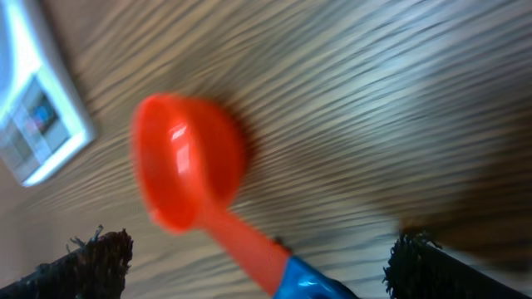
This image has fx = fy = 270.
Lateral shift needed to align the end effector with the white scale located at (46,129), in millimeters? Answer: left 180
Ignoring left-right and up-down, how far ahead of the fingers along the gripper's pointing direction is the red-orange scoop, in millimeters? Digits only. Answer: 56
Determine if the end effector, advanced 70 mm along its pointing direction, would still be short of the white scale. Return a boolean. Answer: true
